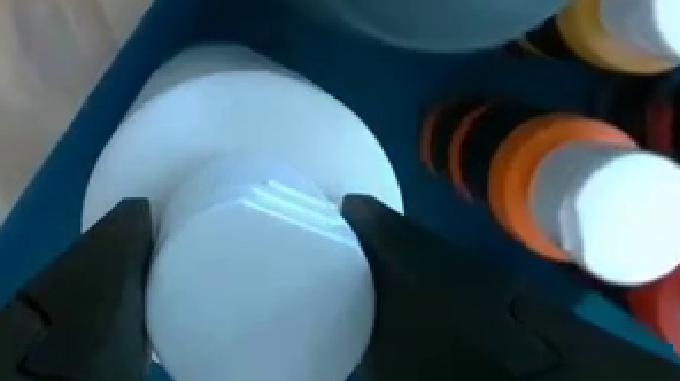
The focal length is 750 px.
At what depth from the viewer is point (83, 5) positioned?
0.23 m

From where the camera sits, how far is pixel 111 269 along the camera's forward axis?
0.08m

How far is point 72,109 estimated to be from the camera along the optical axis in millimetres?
239

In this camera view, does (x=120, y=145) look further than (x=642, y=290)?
No

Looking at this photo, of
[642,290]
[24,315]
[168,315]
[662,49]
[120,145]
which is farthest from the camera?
[642,290]

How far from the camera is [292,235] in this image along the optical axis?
3.49 inches

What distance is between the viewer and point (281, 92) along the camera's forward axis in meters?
0.11

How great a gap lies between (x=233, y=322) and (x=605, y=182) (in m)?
0.10

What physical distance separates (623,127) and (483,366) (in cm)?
19.0

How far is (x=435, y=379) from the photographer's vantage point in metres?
0.08

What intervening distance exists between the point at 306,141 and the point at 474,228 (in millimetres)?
167

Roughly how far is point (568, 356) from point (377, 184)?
0.05 metres

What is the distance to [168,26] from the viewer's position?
0.18 meters

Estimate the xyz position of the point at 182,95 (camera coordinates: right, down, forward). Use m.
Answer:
(-0.023, -0.014, 0.109)

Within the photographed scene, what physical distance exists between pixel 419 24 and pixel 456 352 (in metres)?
0.05

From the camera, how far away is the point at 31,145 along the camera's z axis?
24.0 centimetres

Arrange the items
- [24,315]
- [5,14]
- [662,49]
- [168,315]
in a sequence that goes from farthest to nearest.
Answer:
[5,14]
[662,49]
[168,315]
[24,315]

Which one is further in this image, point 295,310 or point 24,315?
point 295,310

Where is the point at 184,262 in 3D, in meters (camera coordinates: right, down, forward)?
(-0.018, 0.008, 0.087)

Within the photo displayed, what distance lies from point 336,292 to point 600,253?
91 millimetres

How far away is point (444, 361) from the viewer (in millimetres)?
80

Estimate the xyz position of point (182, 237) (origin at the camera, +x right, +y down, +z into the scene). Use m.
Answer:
(-0.018, 0.005, 0.086)

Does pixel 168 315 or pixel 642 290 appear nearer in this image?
pixel 168 315
